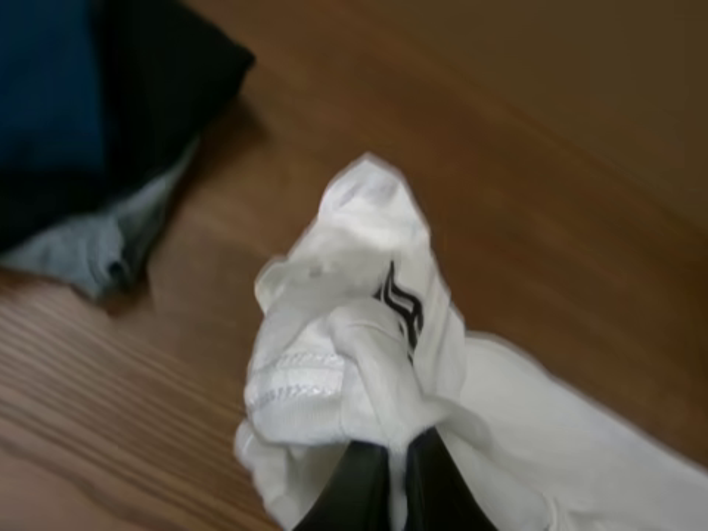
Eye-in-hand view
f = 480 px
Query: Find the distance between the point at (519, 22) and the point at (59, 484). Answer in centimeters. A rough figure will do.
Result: About 65 cm, straight-line.
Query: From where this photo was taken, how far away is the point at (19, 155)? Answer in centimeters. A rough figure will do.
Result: I'd estimate 38 cm.
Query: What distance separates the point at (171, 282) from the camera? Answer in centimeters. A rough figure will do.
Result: Its depth is about 45 cm.
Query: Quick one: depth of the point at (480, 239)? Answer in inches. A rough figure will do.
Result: Looks like 23 in.
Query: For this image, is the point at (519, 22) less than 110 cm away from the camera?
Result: yes
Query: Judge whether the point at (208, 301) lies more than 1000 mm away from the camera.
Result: no
